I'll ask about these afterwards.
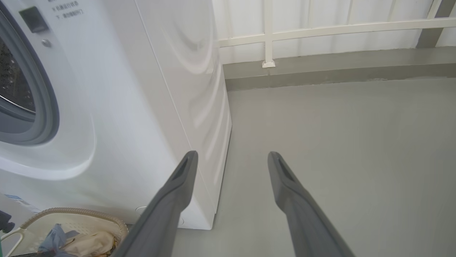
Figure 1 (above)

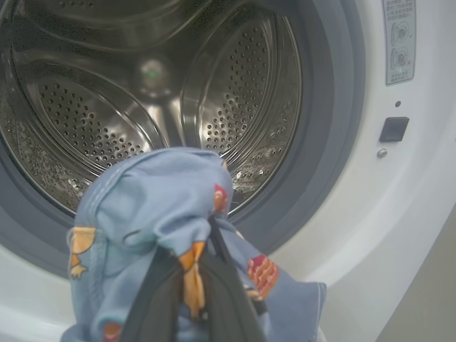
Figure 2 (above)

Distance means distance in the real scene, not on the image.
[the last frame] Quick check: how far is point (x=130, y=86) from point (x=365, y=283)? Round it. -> 49 cm.
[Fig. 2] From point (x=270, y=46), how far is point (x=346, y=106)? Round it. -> 37 cm.
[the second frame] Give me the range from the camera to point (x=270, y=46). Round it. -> 55 cm.
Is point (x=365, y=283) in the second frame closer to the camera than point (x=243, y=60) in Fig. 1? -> Yep.
